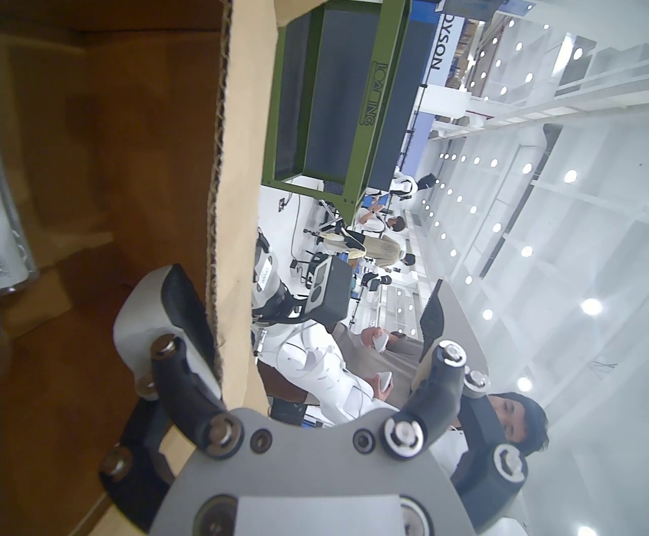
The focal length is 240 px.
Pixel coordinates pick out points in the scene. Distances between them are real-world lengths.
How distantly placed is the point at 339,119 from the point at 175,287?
1.161 metres

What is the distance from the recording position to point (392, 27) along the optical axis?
23.32 inches

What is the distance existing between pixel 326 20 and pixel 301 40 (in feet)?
0.430

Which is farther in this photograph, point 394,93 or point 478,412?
point 394,93

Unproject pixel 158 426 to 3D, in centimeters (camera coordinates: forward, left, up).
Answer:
(7.6, 5.1, -5.1)

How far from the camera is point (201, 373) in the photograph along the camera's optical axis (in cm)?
7.8

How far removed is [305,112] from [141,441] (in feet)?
3.943

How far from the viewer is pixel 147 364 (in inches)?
3.10

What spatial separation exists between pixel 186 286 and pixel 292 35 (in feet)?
3.567

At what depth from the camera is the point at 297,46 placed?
863 mm

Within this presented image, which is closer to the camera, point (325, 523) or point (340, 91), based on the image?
point (325, 523)

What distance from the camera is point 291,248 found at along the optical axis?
9.261 feet

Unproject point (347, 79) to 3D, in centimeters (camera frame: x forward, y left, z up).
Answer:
(96.2, -13.3, 77.6)

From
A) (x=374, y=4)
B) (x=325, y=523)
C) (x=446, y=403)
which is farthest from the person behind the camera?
(x=374, y=4)

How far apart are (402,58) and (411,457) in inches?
50.12

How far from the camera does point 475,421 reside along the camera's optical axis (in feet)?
0.238

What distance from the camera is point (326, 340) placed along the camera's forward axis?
1.325 feet

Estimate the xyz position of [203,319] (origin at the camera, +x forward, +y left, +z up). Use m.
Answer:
(0.103, 0.048, -0.021)

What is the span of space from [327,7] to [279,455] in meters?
1.277

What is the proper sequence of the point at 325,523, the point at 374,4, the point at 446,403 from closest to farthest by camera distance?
the point at 325,523
the point at 446,403
the point at 374,4

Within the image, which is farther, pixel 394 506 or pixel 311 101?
pixel 311 101

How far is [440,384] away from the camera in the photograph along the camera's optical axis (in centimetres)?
7.2

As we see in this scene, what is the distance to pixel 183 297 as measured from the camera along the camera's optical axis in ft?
0.312
